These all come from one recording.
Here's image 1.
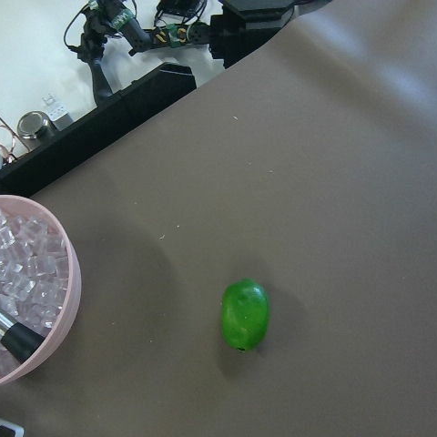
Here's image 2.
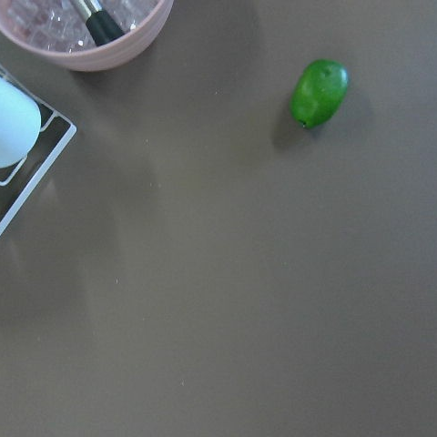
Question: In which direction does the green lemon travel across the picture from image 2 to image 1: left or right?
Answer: left

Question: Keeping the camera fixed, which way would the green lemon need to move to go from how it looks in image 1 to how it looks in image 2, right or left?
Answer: right

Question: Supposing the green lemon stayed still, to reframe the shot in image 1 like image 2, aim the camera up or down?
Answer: down

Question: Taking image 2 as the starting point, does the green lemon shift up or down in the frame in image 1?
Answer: down

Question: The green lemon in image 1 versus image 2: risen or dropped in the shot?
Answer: dropped

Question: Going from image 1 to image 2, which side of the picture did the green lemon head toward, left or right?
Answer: right

